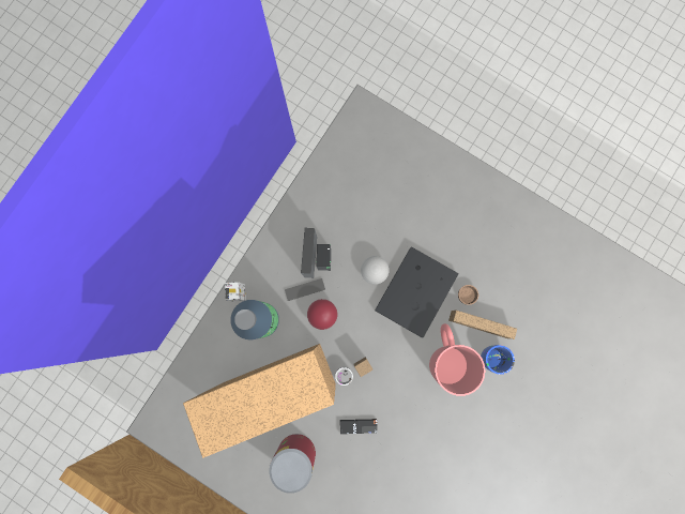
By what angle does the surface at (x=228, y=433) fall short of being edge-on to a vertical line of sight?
90 degrees
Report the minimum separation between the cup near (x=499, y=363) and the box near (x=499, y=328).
0.017m
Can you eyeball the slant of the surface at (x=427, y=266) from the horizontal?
0 degrees
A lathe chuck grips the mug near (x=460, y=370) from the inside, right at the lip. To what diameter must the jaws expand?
0.075m
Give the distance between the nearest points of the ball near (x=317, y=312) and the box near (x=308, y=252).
0.040m
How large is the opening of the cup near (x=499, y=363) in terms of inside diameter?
0.042m
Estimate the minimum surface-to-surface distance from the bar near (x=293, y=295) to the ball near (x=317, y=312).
0.020m
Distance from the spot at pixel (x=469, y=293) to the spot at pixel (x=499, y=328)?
0.084m
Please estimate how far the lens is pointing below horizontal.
83 degrees
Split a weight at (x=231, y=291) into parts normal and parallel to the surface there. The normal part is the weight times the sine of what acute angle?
90 degrees
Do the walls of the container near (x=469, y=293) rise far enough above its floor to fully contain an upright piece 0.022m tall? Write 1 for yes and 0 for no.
0
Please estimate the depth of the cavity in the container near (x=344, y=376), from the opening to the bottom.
0.026m
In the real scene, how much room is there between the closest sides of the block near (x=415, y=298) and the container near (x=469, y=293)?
0.016m
